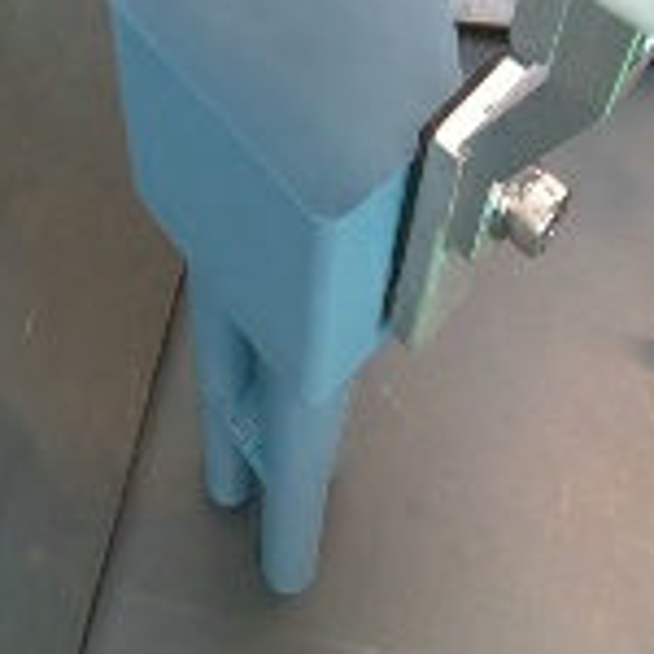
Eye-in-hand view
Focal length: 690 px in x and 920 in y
Operator: Tell me the distance from the viewpoint to the spot at pixel (547, 111). [millimeters] Format: JSON
Robot: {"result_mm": 105}
Operator: Tell me the distance from the viewpoint to the spot at pixel (176, 10). [millimeters] Format: JSON
Robot: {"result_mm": 139}
Operator: Tell me the distance from the viewpoint to the spot at pixel (364, 132). [millimeters] Format: JSON
Robot: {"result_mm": 128}
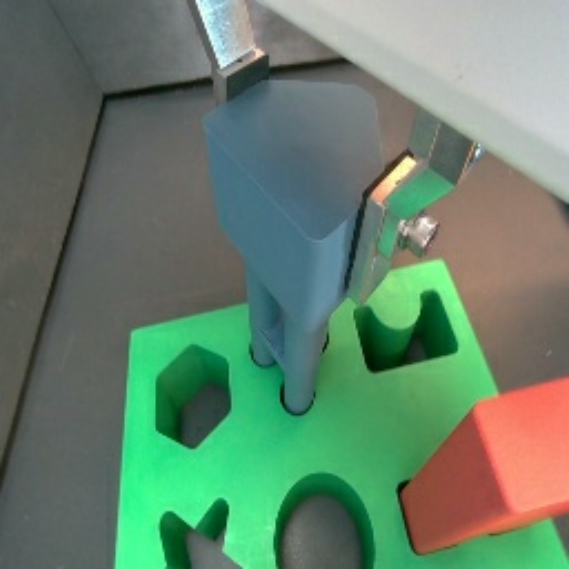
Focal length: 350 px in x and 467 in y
Operator: Tell me the distance from the viewpoint to the spot at pixel (238, 365). [millimeters] Format: JSON
Robot: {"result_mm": 229}
Operator: Tell me the distance from the viewpoint to the spot at pixel (318, 385). [millimeters] Format: JSON
Robot: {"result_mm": 219}
Operator: Tell me the distance from the viewpoint to the spot at pixel (505, 403). [millimeters] Format: JSON
Robot: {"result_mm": 107}
